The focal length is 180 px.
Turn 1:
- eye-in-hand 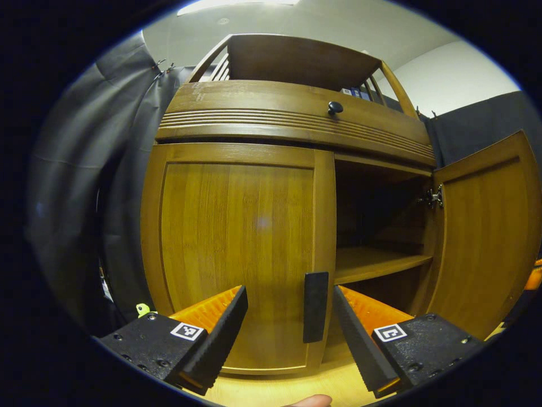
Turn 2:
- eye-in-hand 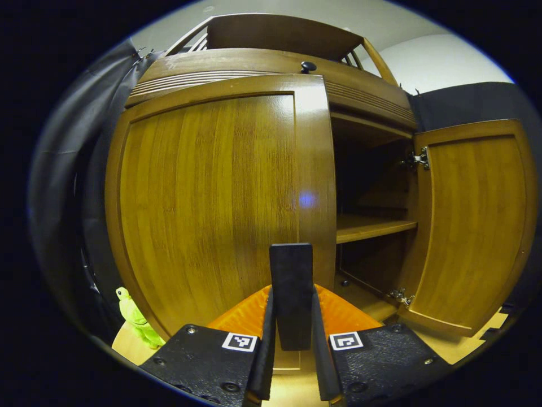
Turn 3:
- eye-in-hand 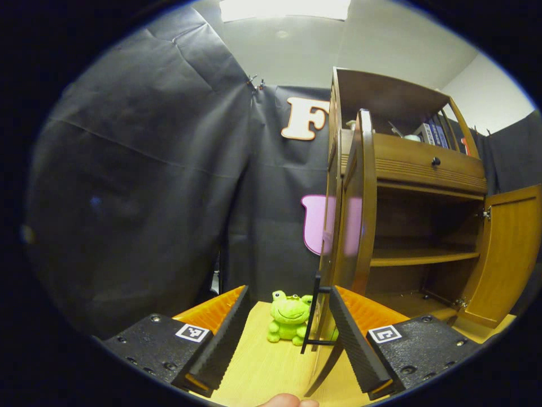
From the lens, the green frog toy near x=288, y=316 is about 43.5cm away.
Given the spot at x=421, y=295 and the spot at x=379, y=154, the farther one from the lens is the spot at x=421, y=295.
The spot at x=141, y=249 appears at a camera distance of 31.8cm.
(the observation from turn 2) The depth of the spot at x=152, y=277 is 15.3cm.
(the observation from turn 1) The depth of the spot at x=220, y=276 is 20.4cm.
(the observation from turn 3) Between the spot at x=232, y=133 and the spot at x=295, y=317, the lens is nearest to the spot at x=295, y=317.
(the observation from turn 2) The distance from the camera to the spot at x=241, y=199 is 14.8cm.
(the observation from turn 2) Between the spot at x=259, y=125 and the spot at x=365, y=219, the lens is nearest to the spot at x=259, y=125.
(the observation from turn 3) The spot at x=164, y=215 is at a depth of 38.2cm.
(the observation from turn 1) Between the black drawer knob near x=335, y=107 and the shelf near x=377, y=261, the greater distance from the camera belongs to the shelf.
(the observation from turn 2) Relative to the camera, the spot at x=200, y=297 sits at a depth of 14.7cm.
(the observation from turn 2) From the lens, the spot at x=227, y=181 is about 14.8cm away.
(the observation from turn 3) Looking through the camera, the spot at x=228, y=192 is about 58.8cm away.
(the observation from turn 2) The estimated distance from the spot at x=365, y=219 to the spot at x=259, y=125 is 34.7cm.
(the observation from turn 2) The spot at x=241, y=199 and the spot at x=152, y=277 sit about 14.5cm from each other.
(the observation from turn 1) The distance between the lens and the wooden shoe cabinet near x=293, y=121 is 23.9cm.
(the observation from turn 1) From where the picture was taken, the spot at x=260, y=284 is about 20.9cm away.
